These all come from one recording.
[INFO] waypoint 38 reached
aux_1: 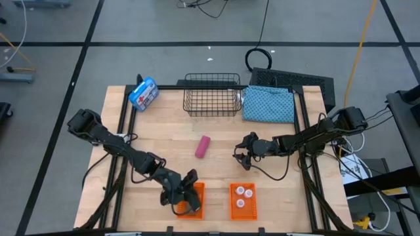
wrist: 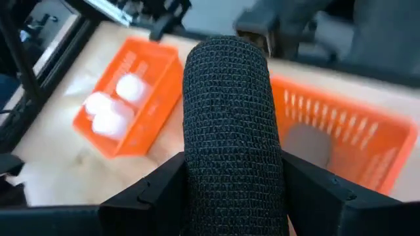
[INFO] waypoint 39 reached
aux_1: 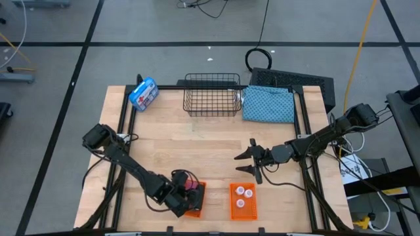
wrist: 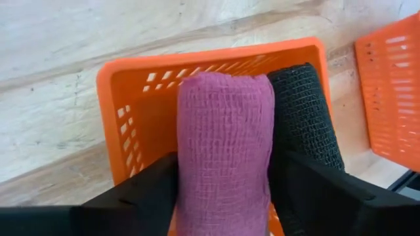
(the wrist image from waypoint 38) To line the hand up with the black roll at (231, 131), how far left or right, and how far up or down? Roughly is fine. left by 0 inches / up by 1 inch
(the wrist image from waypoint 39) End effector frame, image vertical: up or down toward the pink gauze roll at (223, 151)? up
